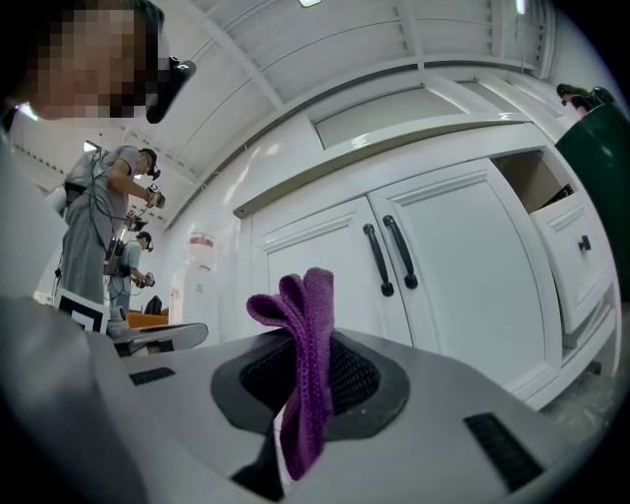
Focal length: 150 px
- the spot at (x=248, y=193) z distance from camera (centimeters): 37.5
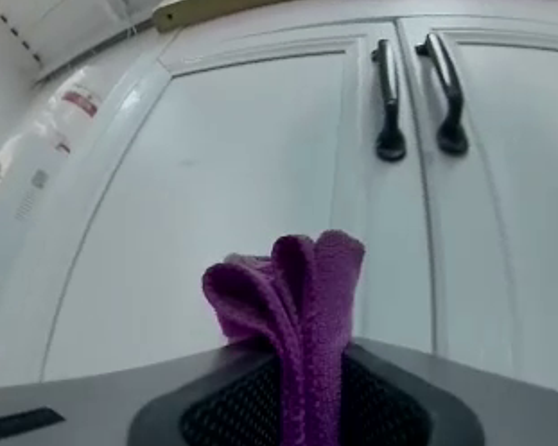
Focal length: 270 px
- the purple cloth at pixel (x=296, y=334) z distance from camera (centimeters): 9.1
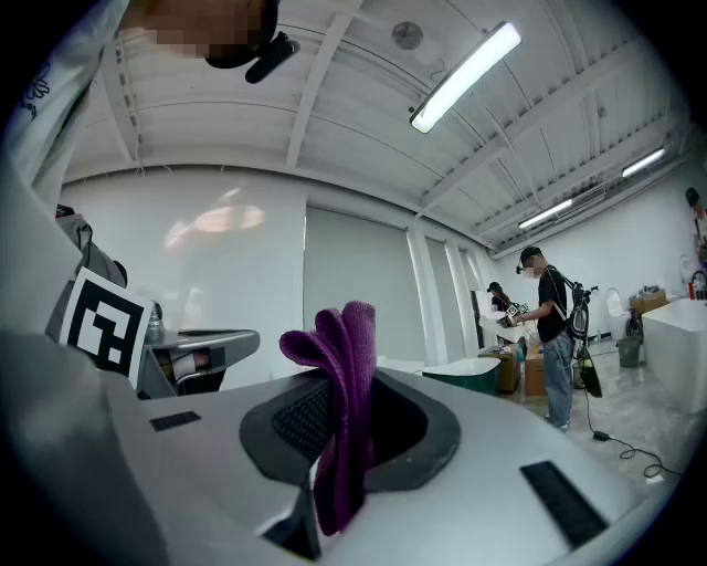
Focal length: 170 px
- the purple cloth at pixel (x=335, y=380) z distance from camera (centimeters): 8.4
